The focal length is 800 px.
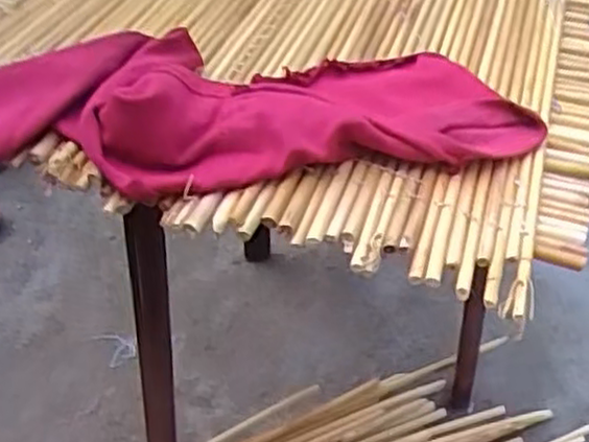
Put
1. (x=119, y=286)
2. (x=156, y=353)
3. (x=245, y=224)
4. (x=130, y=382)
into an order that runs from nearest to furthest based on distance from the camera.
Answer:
1. (x=245, y=224)
2. (x=156, y=353)
3. (x=130, y=382)
4. (x=119, y=286)

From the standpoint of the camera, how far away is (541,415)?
87.8 centimetres

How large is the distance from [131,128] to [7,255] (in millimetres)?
729

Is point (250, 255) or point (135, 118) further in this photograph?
point (250, 255)

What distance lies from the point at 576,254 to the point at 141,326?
1.268ft

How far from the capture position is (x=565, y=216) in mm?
439

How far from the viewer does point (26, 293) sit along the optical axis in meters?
1.016

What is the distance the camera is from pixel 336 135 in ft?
1.432

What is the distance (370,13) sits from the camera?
60.8cm

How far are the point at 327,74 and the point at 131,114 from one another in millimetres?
142

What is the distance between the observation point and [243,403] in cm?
89.3

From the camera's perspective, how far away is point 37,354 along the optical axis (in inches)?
36.77

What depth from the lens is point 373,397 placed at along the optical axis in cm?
86.1

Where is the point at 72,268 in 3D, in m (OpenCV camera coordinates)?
(-0.291, 0.062, 1.044)

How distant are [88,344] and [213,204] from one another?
579 millimetres

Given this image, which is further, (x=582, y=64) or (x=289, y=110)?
(x=582, y=64)

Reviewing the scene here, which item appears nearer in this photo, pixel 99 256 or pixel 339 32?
pixel 339 32

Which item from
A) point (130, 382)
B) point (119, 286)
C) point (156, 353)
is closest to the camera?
point (156, 353)

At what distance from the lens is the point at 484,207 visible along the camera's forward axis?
42.6cm

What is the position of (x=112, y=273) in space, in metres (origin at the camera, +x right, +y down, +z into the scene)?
(-0.234, 0.067, 1.022)

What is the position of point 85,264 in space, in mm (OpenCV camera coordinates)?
(-274, 57, 1041)

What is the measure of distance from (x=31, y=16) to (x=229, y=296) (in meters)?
0.513

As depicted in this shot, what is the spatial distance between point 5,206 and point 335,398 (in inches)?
22.79
